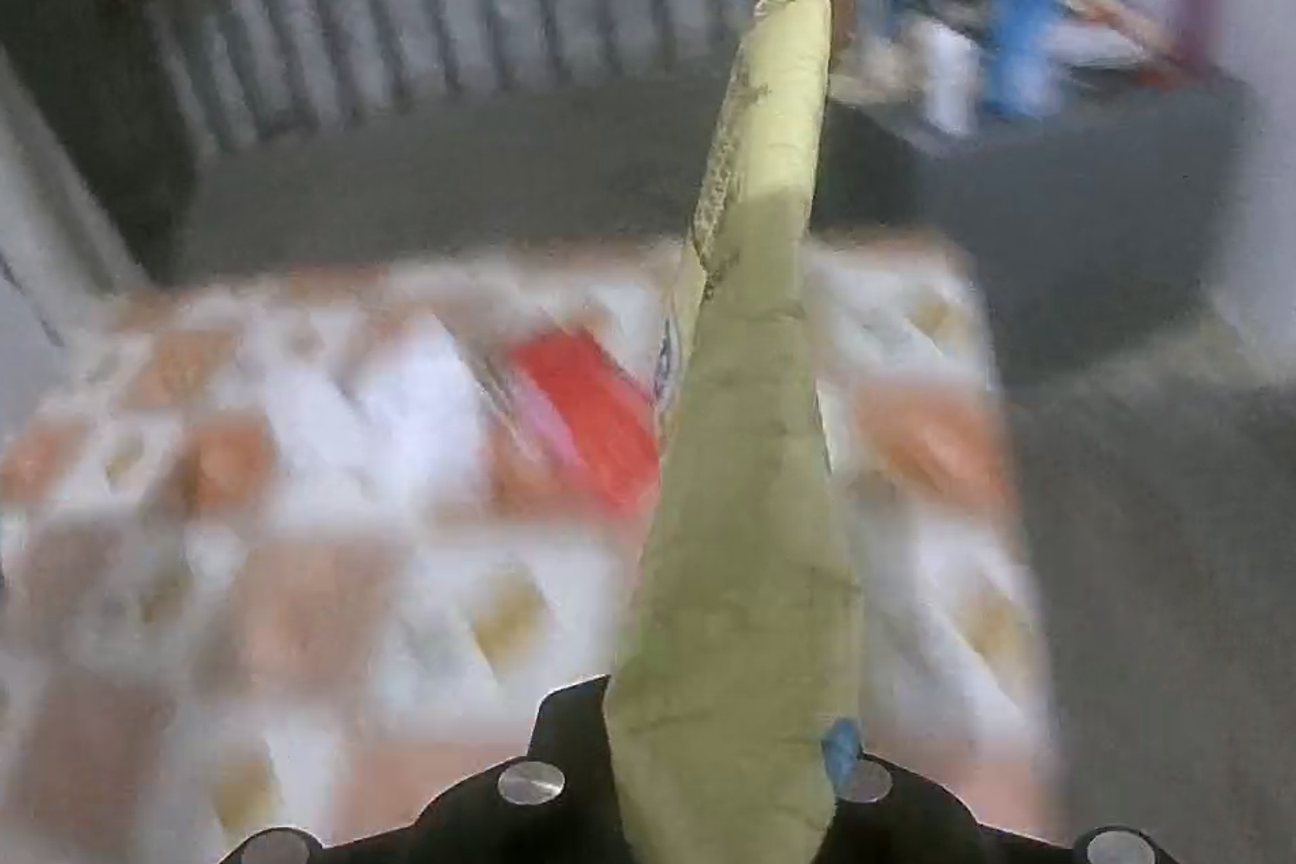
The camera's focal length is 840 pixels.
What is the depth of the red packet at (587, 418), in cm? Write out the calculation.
Actual size ≈ 5.8 cm
Opposite edges: (552, 449), (633, 378)
Apparent size = √((633 − 552)² + (449 − 378)²) = 108 px
Distance = focal length × actual size / apparent size = 840 × 5.8 / 108 = 45.1 cm
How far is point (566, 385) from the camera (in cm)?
44.0
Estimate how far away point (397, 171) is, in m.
1.857
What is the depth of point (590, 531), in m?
0.370
